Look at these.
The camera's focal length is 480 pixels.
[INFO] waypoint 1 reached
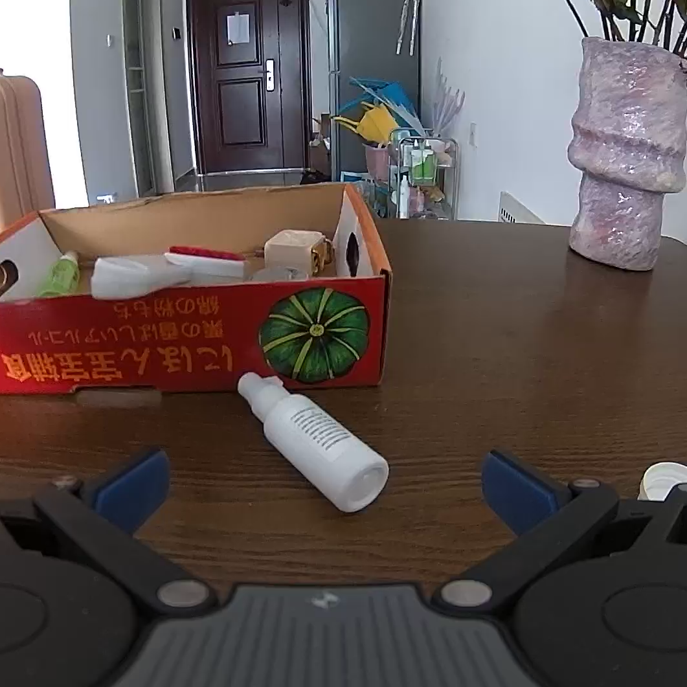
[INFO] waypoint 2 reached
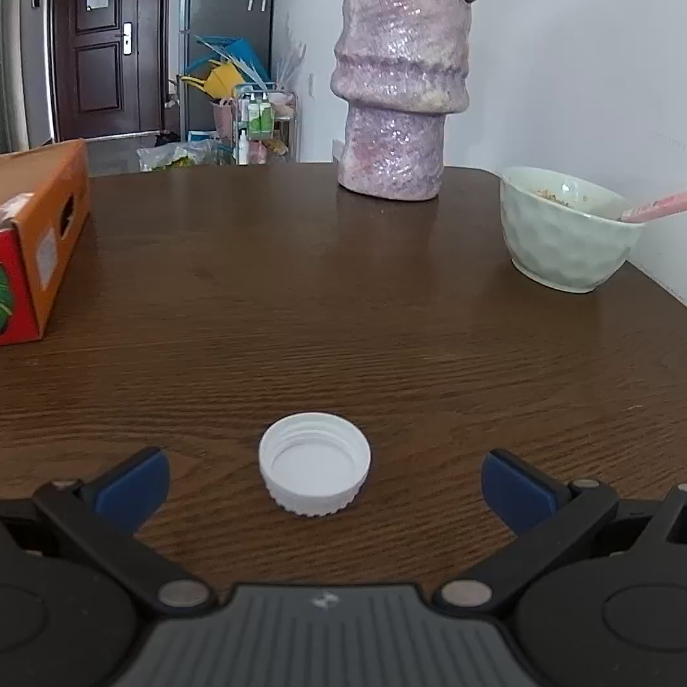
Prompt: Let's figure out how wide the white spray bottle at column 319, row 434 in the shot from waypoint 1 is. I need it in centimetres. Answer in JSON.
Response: {"estimate_cm": 2.8}

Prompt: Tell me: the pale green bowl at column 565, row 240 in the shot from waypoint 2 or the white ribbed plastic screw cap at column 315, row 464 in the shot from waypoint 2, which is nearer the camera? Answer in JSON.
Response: {"estimate": "white ribbed plastic screw cap"}

